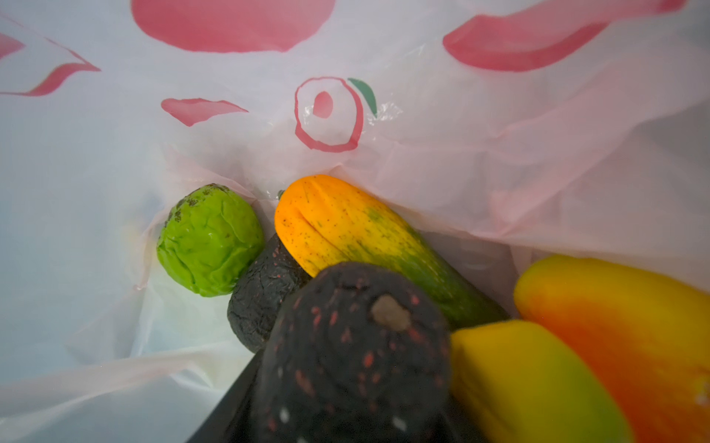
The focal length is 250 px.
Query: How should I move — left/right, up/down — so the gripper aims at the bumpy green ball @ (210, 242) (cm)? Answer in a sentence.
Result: To aim the arm at the bumpy green ball @ (210, 242), jog it 7.6 centimetres left and 0.7 centimetres up.
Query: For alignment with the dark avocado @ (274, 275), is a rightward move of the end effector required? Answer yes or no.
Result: No.
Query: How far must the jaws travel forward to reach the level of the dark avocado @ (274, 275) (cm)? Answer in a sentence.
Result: The approach depth from the fingertips to the dark avocado @ (274, 275) is about 5.2 centimetres.
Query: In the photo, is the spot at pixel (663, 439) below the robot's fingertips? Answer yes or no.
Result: Yes.
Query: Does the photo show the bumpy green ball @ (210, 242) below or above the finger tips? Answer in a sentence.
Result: The bumpy green ball @ (210, 242) appears above the finger tips in the photo.
